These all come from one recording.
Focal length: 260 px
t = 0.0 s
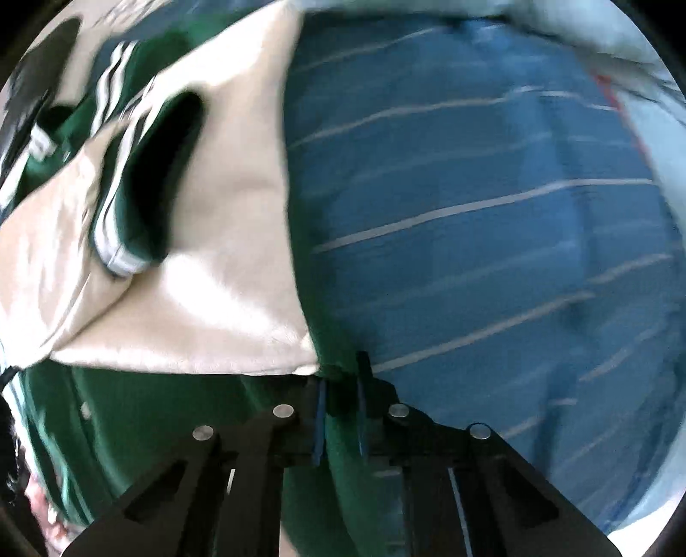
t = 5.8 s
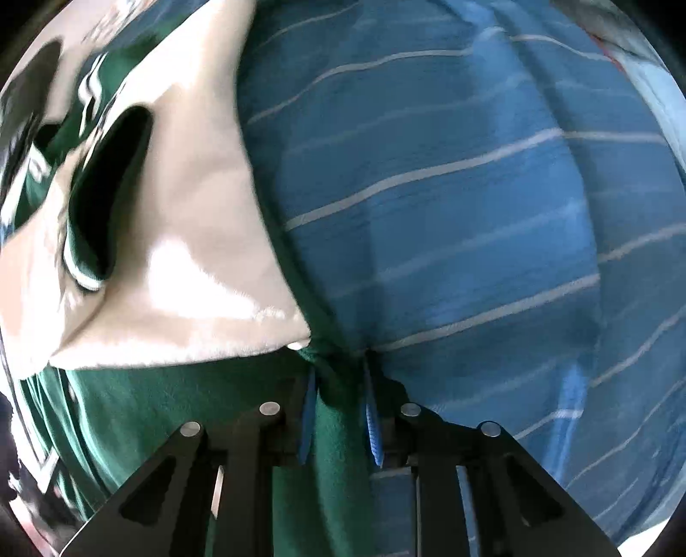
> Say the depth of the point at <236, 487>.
0.044m
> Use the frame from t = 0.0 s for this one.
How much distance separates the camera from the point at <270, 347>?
0.102m
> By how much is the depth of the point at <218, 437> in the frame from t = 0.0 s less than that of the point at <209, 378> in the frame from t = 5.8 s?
0.043m
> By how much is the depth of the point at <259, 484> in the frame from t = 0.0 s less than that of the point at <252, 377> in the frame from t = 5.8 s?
0.057m
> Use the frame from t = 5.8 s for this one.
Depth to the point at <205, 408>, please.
0.102m
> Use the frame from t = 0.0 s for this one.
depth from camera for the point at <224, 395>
0.107m
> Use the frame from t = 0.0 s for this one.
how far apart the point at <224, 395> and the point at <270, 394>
0.024m
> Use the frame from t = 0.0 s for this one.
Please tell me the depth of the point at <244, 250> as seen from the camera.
0.099m
